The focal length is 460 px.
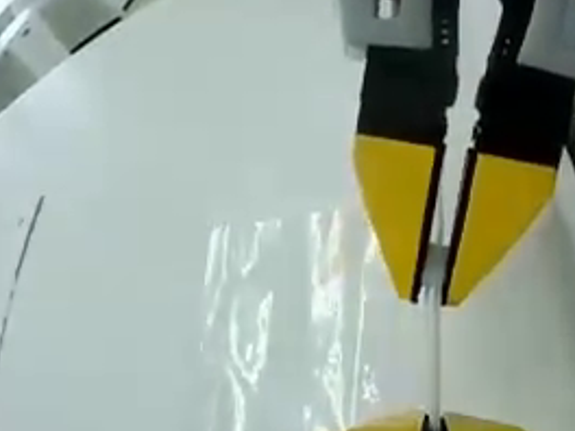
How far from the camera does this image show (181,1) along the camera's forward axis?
71.5 centimetres

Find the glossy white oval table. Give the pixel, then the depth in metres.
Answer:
(112, 329), 0.350 metres

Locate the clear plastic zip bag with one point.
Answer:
[290, 329]

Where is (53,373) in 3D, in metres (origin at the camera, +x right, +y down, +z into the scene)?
(-0.226, 0.139, 0.369)

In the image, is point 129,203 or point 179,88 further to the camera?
point 179,88

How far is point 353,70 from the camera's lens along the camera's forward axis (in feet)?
1.184

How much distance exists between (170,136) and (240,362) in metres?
0.262

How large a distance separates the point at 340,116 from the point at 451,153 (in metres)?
0.096

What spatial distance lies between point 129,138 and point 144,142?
0.133ft

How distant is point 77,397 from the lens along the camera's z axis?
1.101ft

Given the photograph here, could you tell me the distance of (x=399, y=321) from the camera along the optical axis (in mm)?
229

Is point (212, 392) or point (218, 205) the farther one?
point (218, 205)

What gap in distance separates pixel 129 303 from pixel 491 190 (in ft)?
1.018

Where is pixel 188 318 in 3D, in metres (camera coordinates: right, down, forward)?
(-0.071, 0.070, 0.310)

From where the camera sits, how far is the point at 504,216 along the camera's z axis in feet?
0.384

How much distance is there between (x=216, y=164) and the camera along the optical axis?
0.384m

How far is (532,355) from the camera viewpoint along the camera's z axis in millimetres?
183

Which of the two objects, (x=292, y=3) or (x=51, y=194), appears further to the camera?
(x=51, y=194)

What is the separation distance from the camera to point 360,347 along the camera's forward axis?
0.233m
